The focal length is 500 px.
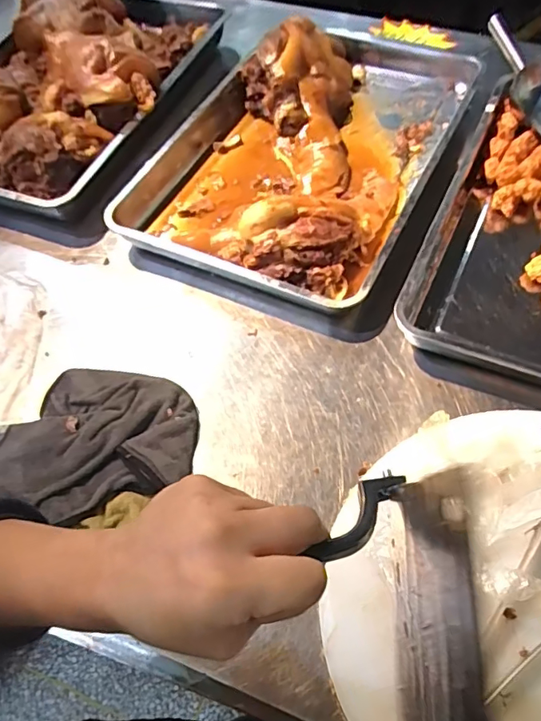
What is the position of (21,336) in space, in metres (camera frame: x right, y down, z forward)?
(-0.333, -0.016, 0.713)

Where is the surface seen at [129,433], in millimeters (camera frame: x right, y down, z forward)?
(-163, 95, 584)

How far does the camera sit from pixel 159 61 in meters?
1.027

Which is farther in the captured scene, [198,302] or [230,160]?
[230,160]

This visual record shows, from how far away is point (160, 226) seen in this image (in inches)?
32.71

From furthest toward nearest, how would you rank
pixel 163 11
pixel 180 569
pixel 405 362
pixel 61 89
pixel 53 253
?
pixel 163 11 > pixel 61 89 > pixel 53 253 > pixel 405 362 > pixel 180 569

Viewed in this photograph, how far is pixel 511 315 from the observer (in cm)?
66.9

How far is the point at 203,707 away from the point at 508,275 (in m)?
1.134

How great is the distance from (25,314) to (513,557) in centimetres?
68.5

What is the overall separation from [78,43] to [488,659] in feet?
3.352

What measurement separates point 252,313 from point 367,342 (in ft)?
0.529

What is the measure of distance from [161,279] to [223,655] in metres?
0.642

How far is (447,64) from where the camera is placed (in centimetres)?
102.4

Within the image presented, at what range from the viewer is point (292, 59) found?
913 mm

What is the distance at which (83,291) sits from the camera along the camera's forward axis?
783 mm

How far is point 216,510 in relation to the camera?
0.196 m

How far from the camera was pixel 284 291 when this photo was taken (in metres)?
0.683

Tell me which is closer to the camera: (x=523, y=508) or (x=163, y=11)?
(x=523, y=508)

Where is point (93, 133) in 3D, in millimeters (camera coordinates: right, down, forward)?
(-270, -320, 890)

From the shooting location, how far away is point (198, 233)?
0.775m

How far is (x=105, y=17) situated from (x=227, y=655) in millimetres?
1145

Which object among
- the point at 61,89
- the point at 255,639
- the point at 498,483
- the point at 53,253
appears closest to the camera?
the point at 255,639
